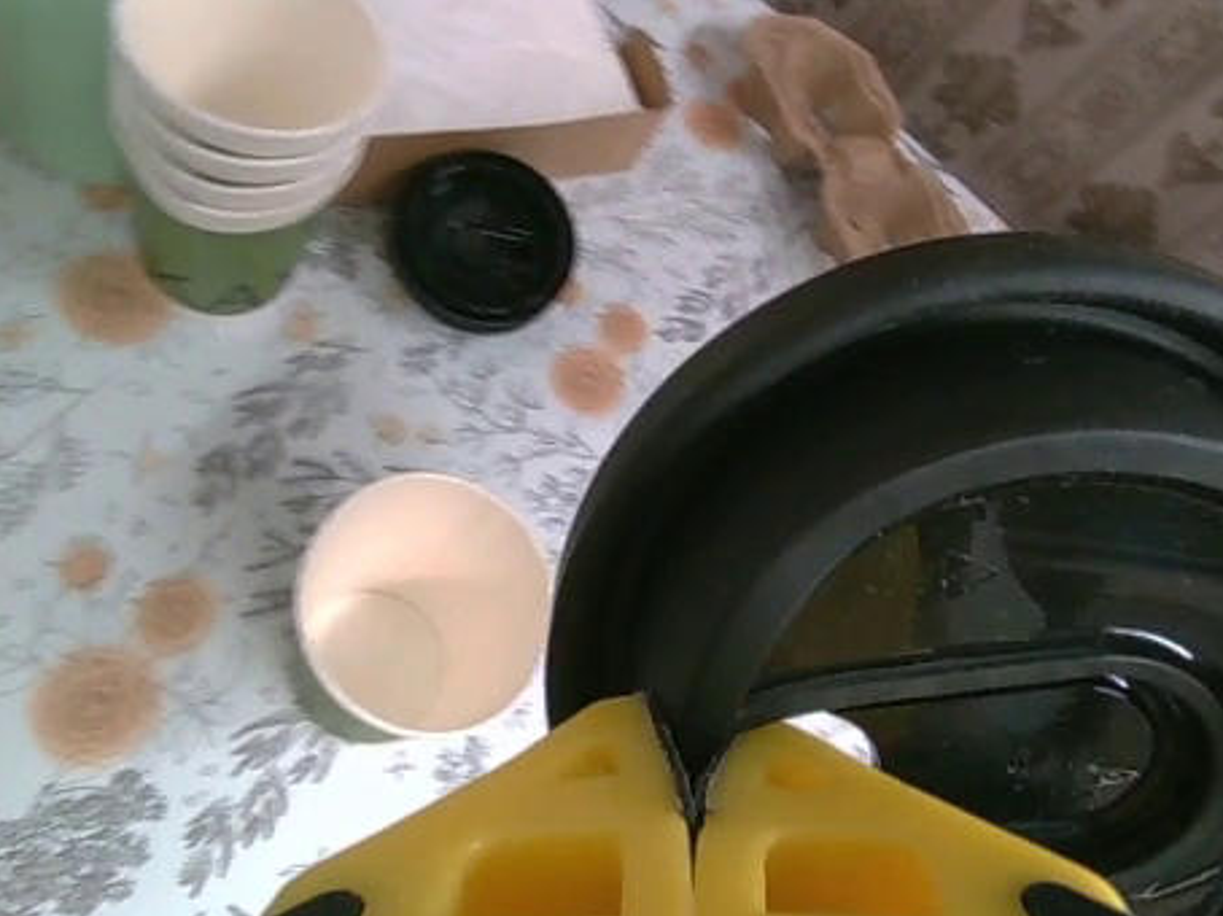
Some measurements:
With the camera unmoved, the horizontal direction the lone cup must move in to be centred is right.
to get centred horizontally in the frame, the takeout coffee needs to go left.
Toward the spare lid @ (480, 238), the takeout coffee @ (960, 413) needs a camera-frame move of 12 cm to the left, 8 cm up and 44 cm forward.
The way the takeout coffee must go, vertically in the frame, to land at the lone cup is down.
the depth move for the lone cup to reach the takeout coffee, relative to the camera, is closer
